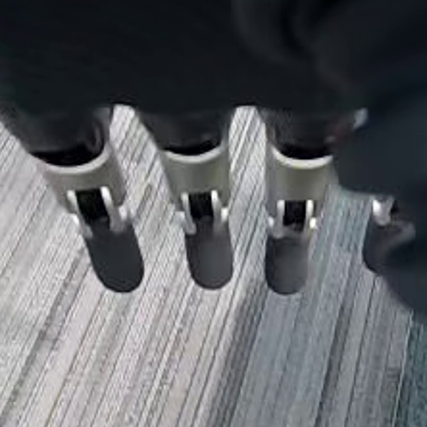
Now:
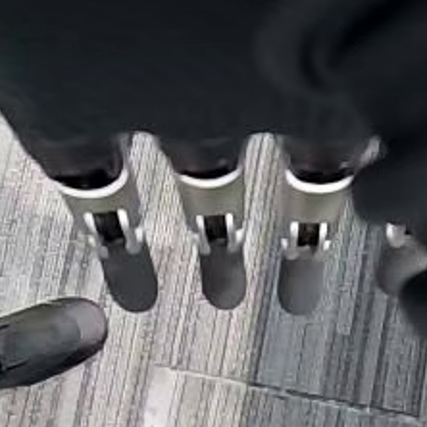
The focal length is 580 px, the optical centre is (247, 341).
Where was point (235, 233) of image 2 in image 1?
moved
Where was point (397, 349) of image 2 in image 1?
out of view
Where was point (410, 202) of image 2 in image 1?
on the gripper
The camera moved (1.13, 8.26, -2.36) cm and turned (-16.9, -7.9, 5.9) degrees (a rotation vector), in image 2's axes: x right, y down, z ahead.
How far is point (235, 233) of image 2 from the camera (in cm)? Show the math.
In image 1: it moved, so can't triangulate
Estimated depth ~ 16.7 cm
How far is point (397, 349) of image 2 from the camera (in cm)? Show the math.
In image 1: out of view, so can't triangulate
Estimated depth ~ 59.5 cm
